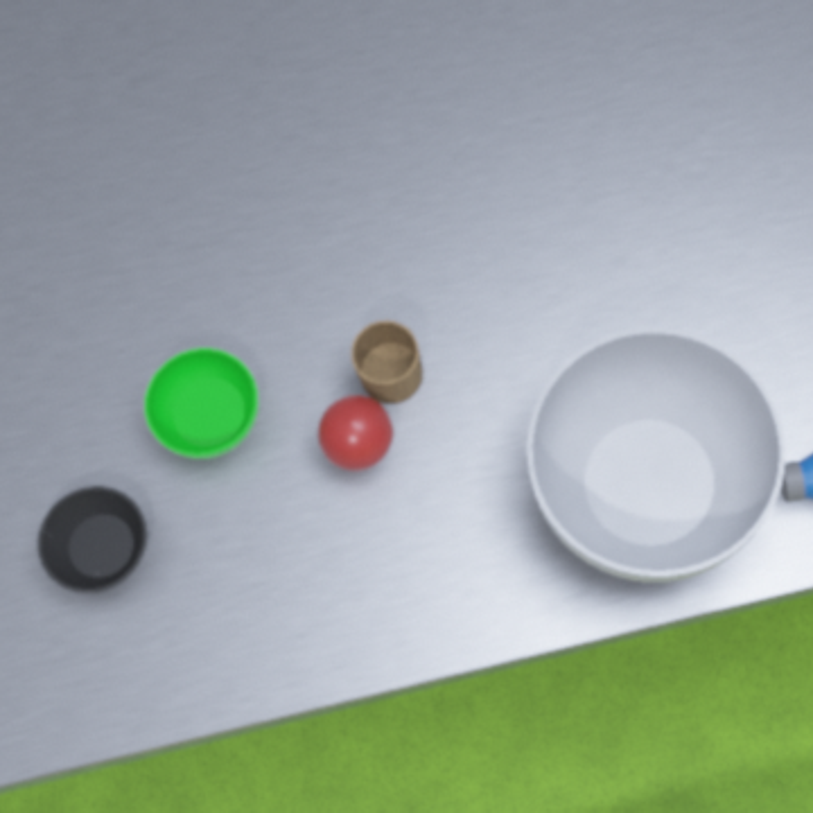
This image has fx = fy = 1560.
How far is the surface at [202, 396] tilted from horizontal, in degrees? 0
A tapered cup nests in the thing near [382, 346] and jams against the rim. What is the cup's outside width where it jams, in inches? 1.8
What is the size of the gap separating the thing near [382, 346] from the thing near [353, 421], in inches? 0.3
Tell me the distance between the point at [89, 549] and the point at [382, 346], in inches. 10.5
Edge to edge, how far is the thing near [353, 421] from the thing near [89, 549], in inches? 5.4
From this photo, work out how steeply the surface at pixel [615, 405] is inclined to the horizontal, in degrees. 47
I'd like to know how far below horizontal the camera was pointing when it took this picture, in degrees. 71
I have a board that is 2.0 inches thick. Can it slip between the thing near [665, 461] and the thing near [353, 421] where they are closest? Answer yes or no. yes
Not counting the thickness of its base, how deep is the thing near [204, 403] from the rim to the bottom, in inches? 1.1
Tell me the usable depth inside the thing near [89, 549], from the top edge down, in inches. 0.9
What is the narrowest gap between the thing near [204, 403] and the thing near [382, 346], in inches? 2.9
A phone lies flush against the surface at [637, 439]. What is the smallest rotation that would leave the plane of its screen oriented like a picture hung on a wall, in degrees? 90
